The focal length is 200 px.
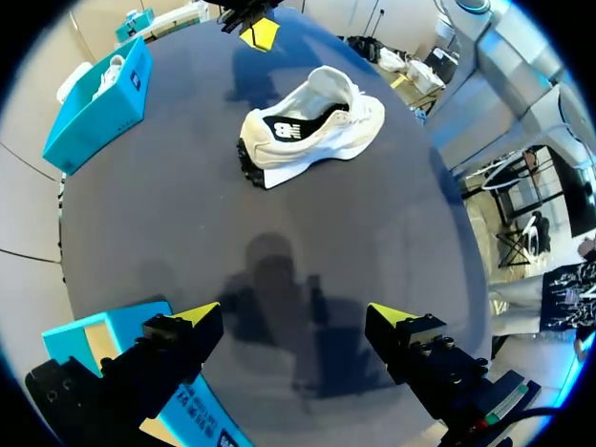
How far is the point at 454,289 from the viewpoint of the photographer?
1.024 feet

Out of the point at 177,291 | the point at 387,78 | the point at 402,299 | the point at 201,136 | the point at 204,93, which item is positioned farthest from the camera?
the point at 387,78

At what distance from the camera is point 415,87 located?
1.606 meters

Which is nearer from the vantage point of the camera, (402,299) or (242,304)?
(242,304)

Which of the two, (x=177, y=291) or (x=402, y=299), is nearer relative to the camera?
(x=177, y=291)

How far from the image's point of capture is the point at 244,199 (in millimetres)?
308

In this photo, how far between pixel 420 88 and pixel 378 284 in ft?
7.818

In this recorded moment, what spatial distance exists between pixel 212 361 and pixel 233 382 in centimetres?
4.9

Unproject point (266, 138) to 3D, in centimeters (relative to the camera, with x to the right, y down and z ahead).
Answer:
(-3.8, -10.2, 22.4)

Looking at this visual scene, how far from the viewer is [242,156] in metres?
0.265

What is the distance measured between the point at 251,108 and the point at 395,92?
393 millimetres

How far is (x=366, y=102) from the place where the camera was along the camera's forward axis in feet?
0.970

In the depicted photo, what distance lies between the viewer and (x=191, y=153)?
12.50 inches

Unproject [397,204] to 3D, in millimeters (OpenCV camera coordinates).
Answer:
(182, -35, 337)

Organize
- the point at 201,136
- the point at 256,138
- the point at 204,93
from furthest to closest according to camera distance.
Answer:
the point at 204,93 → the point at 201,136 → the point at 256,138

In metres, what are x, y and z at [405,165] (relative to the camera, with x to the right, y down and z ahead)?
(0.219, -0.119, 0.360)

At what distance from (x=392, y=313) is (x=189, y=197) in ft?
1.062

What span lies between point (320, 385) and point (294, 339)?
0.101 metres

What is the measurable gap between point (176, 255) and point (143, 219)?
9.9 cm

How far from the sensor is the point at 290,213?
1.020ft

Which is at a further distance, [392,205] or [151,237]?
[392,205]

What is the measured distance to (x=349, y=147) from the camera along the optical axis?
31.5cm

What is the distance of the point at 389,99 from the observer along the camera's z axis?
0.409 meters
